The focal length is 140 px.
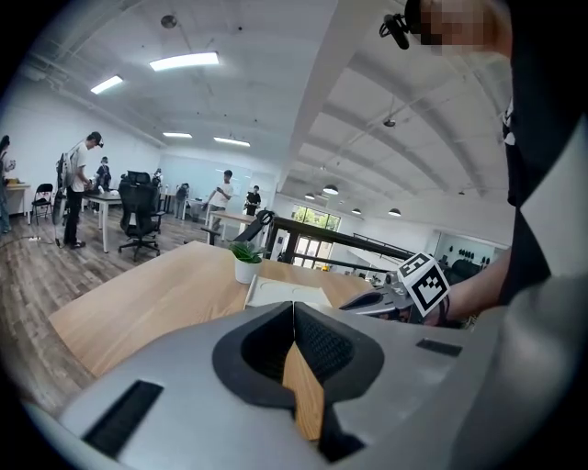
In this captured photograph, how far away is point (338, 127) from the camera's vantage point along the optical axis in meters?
3.03

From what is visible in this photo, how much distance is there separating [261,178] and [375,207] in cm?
533.5

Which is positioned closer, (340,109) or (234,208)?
(340,109)

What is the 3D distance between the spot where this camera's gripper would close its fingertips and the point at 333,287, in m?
0.65

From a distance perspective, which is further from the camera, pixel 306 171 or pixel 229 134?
pixel 306 171

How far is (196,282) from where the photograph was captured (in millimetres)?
426

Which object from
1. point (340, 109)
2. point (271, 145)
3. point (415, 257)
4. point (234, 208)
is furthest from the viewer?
point (234, 208)

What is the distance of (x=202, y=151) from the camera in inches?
168.74

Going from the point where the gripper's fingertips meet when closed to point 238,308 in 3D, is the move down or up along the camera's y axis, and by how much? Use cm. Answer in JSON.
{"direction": "down", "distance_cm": 17.3}

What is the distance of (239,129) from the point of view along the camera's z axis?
3.81 m

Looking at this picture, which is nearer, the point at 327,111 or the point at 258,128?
the point at 327,111

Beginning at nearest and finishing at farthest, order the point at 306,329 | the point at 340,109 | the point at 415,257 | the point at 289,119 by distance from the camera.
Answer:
1. the point at 306,329
2. the point at 415,257
3. the point at 340,109
4. the point at 289,119

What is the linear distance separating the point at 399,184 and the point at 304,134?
478.9 centimetres

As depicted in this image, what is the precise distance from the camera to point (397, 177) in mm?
4206

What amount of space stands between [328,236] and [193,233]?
12.246ft

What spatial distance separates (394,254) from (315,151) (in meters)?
4.37

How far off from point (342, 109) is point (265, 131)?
2.48 meters

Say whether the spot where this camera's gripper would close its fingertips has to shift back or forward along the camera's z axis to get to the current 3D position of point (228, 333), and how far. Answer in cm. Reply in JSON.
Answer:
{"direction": "back", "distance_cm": 4.7}

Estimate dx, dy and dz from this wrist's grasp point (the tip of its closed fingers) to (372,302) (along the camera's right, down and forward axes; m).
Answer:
(0.148, 0.081, 0.128)

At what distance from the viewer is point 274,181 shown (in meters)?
5.25

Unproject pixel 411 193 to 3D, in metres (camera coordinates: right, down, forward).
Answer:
(4.765, -1.695, 4.522)

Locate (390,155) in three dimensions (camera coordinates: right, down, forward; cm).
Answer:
(288.9, -236.4, 329.9)

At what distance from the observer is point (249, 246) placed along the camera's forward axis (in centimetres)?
55.4

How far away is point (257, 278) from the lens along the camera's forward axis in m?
0.45

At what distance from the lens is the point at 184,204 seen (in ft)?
13.34

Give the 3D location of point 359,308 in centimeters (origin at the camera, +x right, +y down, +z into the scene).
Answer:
(11.6, 13.1, 21.5)

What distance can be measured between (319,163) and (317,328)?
5.67m
